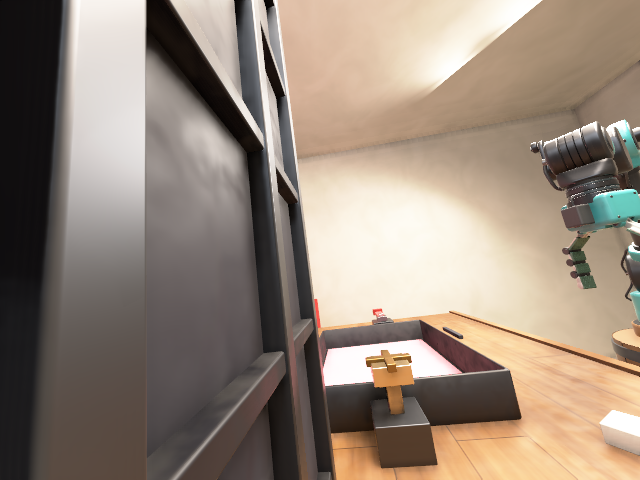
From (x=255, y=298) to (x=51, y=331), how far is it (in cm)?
13.1

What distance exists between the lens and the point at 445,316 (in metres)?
1.439

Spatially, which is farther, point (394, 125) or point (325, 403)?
point (394, 125)

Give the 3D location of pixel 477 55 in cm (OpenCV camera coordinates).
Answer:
(118.0, -138.2, 175.4)

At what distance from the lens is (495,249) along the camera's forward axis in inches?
96.54

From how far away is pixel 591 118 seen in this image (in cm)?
243.7

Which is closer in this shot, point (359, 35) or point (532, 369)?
point (532, 369)

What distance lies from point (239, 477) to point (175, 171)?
147 millimetres

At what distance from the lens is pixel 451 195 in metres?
2.592

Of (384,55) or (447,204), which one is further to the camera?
(447,204)

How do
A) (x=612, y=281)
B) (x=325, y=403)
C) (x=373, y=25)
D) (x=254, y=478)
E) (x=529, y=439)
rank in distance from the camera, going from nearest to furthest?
(x=254, y=478), (x=325, y=403), (x=529, y=439), (x=373, y=25), (x=612, y=281)

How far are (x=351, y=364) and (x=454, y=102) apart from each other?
2.534 m

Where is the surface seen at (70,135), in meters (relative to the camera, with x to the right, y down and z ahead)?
(-0.047, -0.020, 0.044)

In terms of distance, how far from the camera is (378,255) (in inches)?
101.46

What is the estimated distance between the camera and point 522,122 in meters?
2.634

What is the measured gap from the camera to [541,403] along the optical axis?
0.490 metres

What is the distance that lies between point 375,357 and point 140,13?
0.503 metres

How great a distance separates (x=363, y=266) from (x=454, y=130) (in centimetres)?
189.3

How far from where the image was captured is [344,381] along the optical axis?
0.690m

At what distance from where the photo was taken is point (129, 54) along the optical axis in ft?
0.202

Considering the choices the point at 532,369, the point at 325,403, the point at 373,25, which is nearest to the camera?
the point at 325,403

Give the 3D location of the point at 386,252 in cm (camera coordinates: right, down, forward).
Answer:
(73.1, 13.7, 257.3)

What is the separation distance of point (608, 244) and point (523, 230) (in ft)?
2.547
